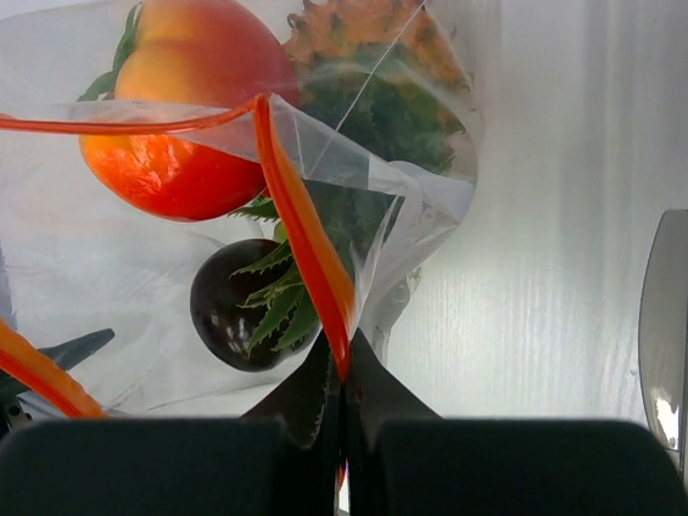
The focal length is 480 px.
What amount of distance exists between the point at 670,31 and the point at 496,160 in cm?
9.7

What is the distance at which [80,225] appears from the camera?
52.0cm

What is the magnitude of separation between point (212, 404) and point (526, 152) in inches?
13.86

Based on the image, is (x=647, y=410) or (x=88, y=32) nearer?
(x=647, y=410)

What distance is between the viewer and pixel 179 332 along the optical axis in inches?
17.96

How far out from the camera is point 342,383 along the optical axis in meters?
0.095

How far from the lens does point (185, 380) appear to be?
0.462m

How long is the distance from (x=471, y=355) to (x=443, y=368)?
2.2 cm

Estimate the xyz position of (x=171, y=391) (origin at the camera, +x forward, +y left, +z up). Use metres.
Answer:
(0.472, 0.173, -0.133)

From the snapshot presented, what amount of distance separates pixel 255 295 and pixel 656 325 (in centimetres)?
20.8

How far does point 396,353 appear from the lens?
1.100ft

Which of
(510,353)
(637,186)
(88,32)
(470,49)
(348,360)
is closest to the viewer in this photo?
(348,360)

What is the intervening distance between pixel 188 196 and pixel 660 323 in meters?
0.239

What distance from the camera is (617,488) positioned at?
0.030 meters

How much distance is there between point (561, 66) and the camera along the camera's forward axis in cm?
24.8

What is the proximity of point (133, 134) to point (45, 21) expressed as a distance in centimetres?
43.2

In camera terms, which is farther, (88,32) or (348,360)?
(88,32)

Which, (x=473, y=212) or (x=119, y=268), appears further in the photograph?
(x=119, y=268)

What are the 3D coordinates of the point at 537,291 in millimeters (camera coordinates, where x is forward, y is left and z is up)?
(275, -113, -20)

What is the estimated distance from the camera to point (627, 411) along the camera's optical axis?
0.853ft

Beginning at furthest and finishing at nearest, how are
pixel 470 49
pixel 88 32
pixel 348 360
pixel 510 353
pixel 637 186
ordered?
1. pixel 88 32
2. pixel 510 353
3. pixel 470 49
4. pixel 637 186
5. pixel 348 360

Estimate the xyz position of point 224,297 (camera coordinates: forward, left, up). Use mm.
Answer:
(200, 50, -17)

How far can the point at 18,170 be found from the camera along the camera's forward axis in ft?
1.903
